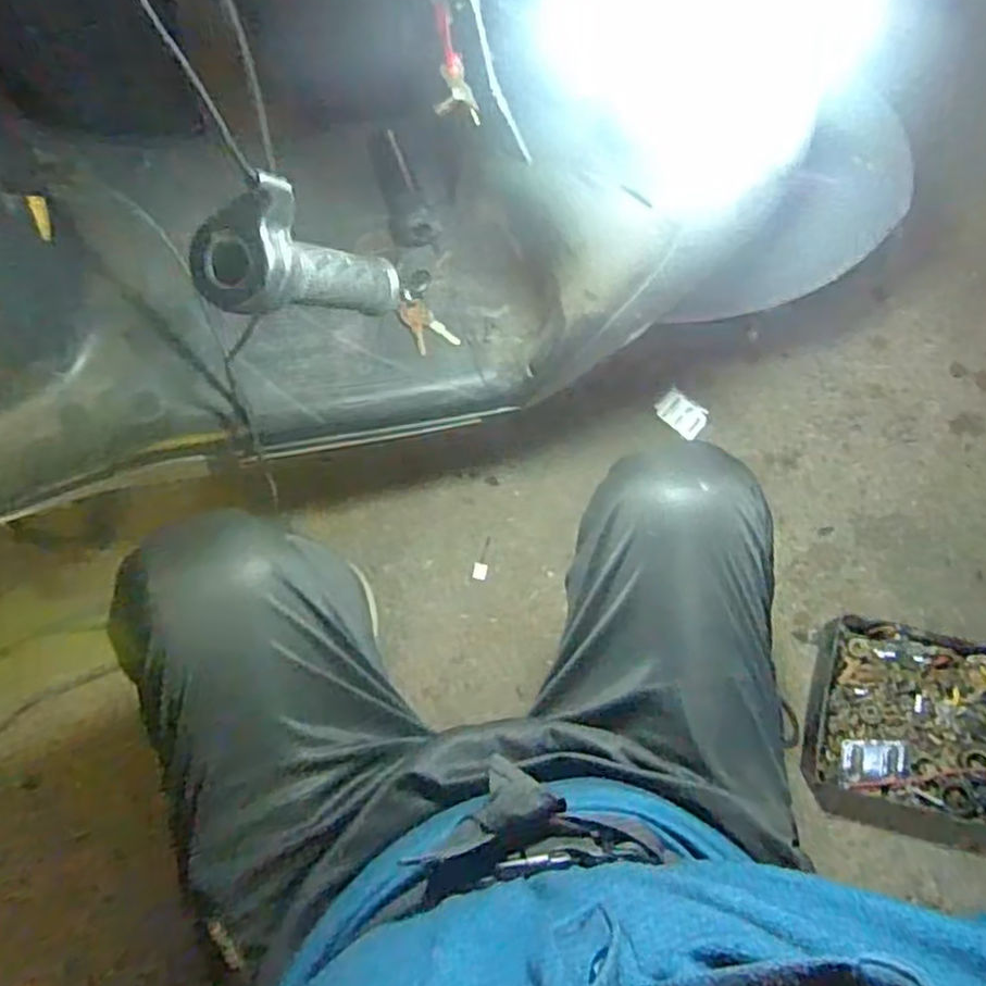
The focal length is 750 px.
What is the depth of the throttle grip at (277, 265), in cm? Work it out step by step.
Opposite edges: (188, 267), (394, 267)
True size ≈ 11.5 cm
Size in the image = 394 − 188 = 206 px
Depth = focal length × true size / size in the image = 750 × 11.5 / 206 = 41.9 cm
